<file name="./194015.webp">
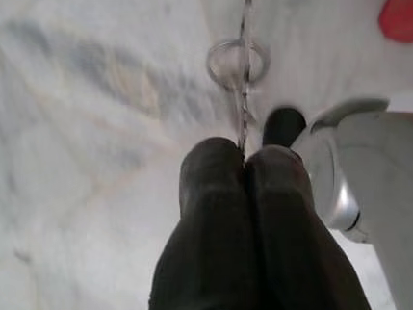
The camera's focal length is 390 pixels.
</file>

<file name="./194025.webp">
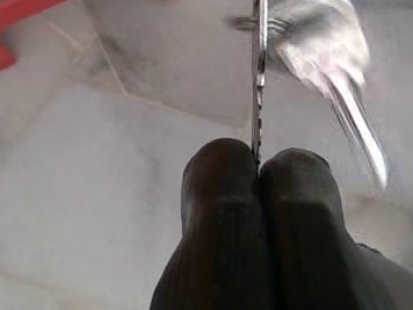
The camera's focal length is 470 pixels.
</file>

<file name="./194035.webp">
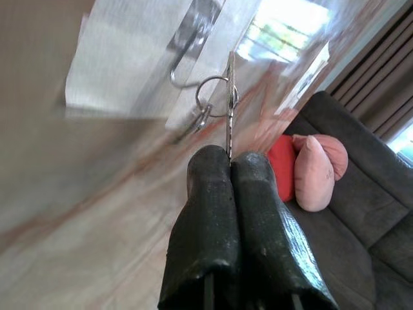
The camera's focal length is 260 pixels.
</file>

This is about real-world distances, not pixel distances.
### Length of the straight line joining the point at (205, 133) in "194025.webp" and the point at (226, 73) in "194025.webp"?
3.4in.

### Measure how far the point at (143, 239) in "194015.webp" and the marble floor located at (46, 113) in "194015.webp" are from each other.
10.5in.

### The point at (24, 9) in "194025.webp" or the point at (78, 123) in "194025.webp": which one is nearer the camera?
The point at (24, 9) in "194025.webp".

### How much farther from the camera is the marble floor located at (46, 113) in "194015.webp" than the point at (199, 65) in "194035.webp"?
20.8in.

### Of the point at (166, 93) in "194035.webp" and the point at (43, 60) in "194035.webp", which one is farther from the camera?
The point at (166, 93) in "194035.webp".

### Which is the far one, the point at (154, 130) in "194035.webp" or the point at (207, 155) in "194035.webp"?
The point at (154, 130) in "194035.webp".

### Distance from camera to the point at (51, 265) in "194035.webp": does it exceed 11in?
No.

